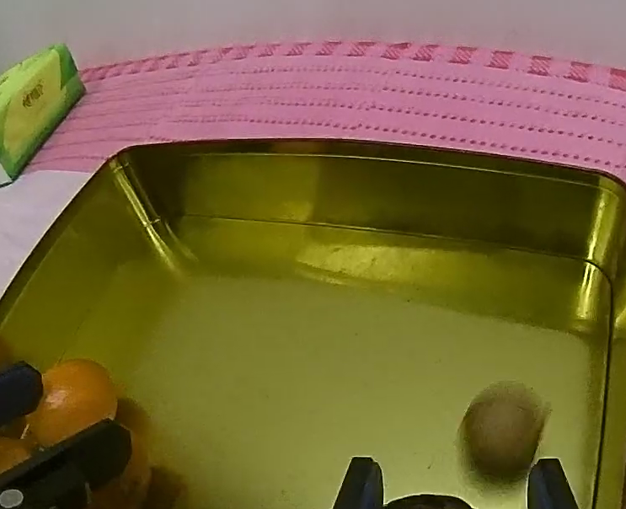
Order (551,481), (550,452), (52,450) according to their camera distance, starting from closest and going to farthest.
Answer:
1. (551,481)
2. (52,450)
3. (550,452)

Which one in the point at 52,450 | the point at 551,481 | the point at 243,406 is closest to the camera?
the point at 551,481

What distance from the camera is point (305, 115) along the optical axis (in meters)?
0.32

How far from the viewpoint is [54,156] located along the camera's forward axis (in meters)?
0.40

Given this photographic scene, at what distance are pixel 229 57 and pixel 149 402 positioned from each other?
0.30m

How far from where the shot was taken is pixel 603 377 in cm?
15.5

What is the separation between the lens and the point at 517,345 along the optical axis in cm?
17.4

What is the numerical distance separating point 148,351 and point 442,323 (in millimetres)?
128

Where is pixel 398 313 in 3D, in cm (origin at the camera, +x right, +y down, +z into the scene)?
(3.3, 2.3, 19.9)

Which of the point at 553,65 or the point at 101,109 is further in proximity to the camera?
the point at 101,109

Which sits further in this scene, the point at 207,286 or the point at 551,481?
the point at 207,286

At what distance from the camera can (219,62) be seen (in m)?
0.41

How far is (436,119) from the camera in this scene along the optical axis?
28.3 centimetres

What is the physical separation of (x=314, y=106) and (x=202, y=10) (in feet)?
0.59

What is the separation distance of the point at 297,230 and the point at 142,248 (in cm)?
8.9

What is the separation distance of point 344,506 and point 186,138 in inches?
11.46

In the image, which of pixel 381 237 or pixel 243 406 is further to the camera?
pixel 381 237

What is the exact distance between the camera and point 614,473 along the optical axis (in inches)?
4.18

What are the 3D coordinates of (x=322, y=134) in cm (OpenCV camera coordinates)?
(0.3, -7.0, 29.9)

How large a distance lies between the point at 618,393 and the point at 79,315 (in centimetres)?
23.7

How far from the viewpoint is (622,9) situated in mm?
256

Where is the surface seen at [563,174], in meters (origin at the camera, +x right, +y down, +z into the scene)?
(0.085, -0.030, 0.164)

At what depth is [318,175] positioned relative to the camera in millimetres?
218
